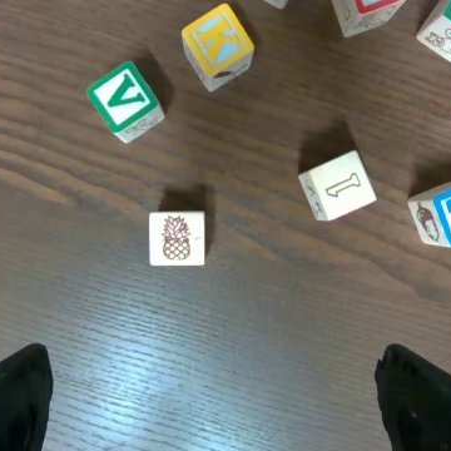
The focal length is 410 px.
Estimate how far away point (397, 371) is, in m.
0.084
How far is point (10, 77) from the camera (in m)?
0.253
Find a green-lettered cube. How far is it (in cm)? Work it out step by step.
Pixel: (123, 98)
Edges: (103, 118), (148, 88)
Apparent span = √((148 − 103)² + (118 − 88)²) = 54 px
Actual span ≈ 3.0 cm
Depth = focal length × actual span / apparent span = 410 × 3.0 / 54 = 22.8 cm
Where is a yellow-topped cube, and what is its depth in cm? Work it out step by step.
Pixel: (217, 44)
Edges: (192, 63), (245, 30)
Apparent span = √((245 − 192)² + (63 − 30)²) = 62 px
Actual span ≈ 3.4 cm
Depth = focal length × actual span / apparent span = 410 × 3.4 / 62 = 22.5 cm
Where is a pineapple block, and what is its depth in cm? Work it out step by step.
Pixel: (176, 226)
Edges: (149, 238), (204, 238)
Apparent span = 204 − 149 = 55 px
Actual span ≈ 3.0 cm
Depth = focal length × actual span / apparent span = 410 × 3.0 / 55 = 22.4 cm
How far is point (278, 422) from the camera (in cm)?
25.8
